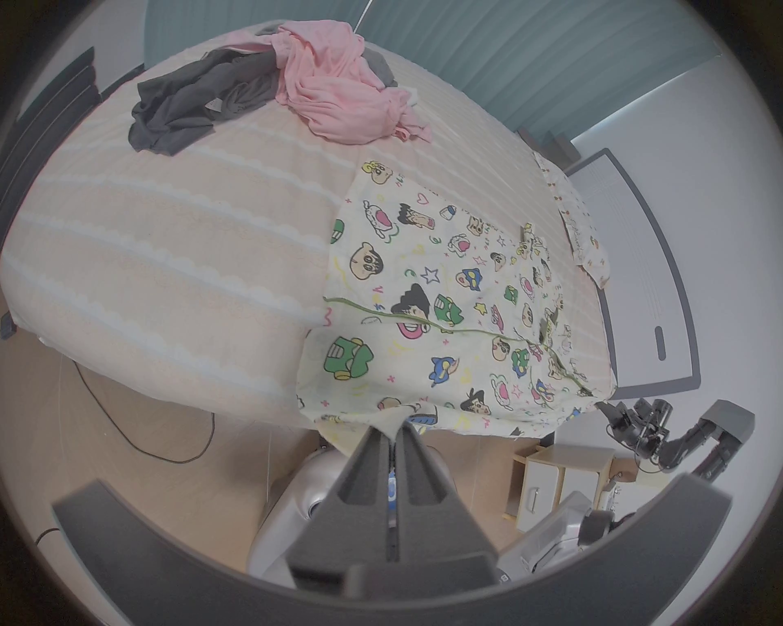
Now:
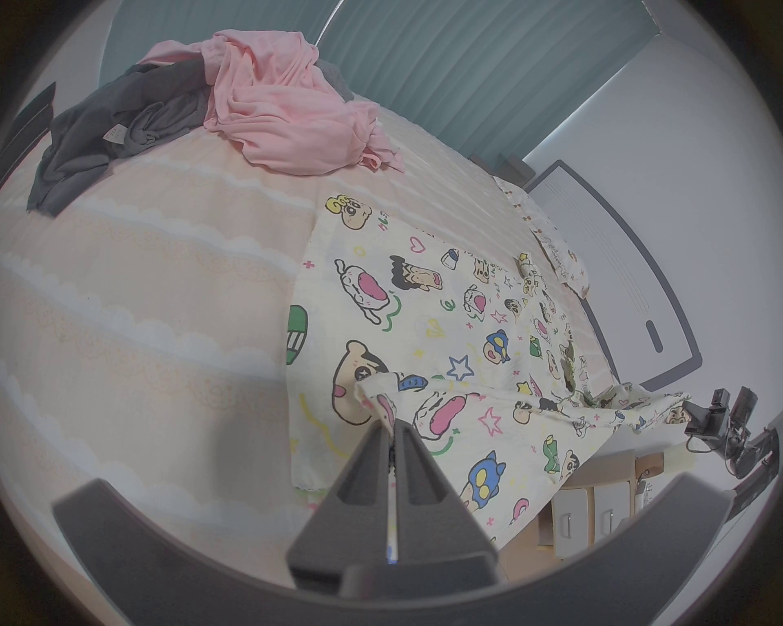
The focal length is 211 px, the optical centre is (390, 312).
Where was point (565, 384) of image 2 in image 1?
[538, 336]
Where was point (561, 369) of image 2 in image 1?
[537, 324]
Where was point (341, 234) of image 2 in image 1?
[370, 186]
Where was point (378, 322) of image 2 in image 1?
[383, 237]
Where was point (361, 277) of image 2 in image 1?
[378, 212]
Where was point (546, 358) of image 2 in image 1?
[520, 307]
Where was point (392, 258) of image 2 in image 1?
[401, 204]
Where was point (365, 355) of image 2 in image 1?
[371, 251]
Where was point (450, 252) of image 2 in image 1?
[449, 208]
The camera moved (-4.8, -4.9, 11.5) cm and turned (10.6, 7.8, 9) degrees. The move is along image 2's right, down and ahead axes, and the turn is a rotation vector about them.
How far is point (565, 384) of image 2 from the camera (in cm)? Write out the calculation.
In image 1: (538, 336)
Lens distortion: too large to triangulate
Depth ≈ 28.8 cm
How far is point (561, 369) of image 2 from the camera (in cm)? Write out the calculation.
In image 1: (537, 324)
Lens distortion: too large to triangulate
Depth ≈ 31.3 cm
